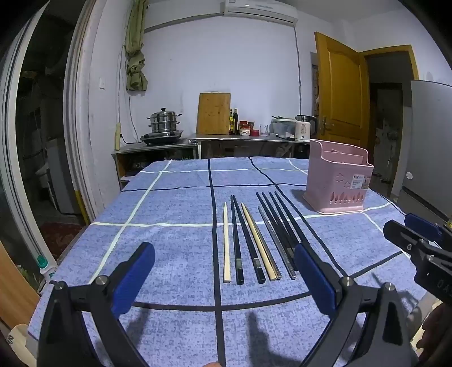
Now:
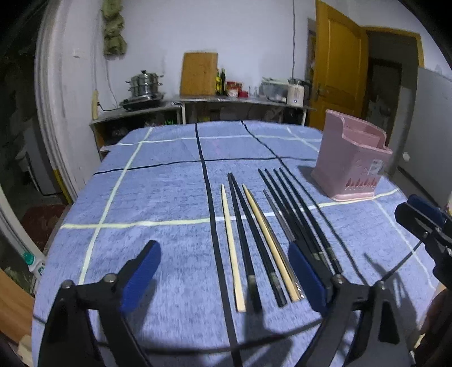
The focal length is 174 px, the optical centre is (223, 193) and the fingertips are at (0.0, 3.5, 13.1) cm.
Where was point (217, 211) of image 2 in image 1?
[219, 219]
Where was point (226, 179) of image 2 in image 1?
[229, 199]
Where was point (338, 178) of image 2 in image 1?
[323, 194]
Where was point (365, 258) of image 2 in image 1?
[345, 254]
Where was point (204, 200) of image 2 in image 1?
[210, 212]
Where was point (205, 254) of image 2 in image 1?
[206, 245]
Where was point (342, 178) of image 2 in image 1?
[326, 193]
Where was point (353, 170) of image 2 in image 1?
[335, 185]
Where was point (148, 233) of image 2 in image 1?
[164, 230]
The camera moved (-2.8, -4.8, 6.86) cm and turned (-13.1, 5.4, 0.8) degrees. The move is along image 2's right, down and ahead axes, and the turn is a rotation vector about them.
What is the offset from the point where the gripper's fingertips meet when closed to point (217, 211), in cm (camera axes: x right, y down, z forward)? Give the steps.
Same point in image 1: (219, 219)
Lens distortion: small
With the camera's turn undone = (219, 219) rotated by (13.1, -5.4, -0.8) degrees = (203, 179)
Parallax in y = 179 - 211 = -32 px
Pixels from centre = 179 - 193 = -14 px
Depth = (focal length * move down - pixels from centre * move ahead) / parallax = (174 * (-4.8) - (-14) * 6.86) / (-32) = (-835.2 - (-96.04)) / (-32) = -739.16 / (-32) = 23.1 cm
Right of the camera = (x - centre x) * depth / focal length = (217 - 223) * 23.1 / 174 = -0.8 cm
Down from the camera = (y - centre y) * depth / focal length = (211 - 193) * 23.1 / 174 = 2.4 cm
Offset = (right, down, depth) - fingertips = (-0.8, 2.4, 23.1) - (0.0, 3.5, 13.1) = (-0.8, -1.1, 10.0) cm
Would closing now pinch that exact spot? no
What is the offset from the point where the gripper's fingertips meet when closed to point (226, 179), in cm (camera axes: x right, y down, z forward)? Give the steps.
Same point in image 1: (229, 199)
Lens distortion: small
With the camera's turn undone = (229, 199) rotated by (13.1, -5.4, -0.8) degrees = (212, 159)
Parallax in y = 159 - 179 = -20 px
Pixels from centre = 159 - 193 = -34 px
Depth = (focal length * move down - pixels from centre * move ahead) / parallax = (174 * (-4.8) - (-34) * 6.86) / (-20) = (-835.2 - (-233.24)) / (-20) = -601.96 / (-20) = 30.1 cm
Right of the camera = (x - centre x) * depth / focal length = (226 - 223) * 30.1 / 174 = 0.5 cm
Down from the camera = (y - centre y) * depth / focal length = (179 - 193) * 30.1 / 174 = -2.4 cm
Offset = (right, down, depth) - fingertips = (0.5, -2.4, 30.1) - (0.0, 3.5, 13.1) = (0.5, -5.9, 17.0) cm
Would closing now pinch that exact spot? no
